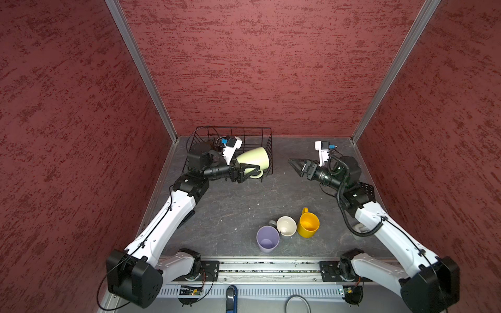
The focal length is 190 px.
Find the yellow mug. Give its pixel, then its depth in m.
(308, 224), 0.864 m
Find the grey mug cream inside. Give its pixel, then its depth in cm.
(287, 225), 85.9 cm
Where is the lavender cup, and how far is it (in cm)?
(267, 238), 83.1 cm
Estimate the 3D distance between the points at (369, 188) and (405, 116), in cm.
38.3
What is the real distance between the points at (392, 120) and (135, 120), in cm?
124.7
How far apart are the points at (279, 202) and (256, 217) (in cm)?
13.9
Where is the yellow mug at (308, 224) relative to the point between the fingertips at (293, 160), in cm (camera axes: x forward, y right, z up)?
14.1, 9.7, -29.6
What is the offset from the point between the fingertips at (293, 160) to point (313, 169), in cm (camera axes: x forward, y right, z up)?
-8.8, 5.1, -3.0
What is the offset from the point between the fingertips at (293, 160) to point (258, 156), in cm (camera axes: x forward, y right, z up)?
-6.2, -13.3, 1.5
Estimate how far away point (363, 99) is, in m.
1.063
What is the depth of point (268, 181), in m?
1.028
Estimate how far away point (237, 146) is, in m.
0.607
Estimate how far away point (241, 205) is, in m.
0.938
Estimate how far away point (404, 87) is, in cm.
87.7
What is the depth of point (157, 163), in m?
1.085
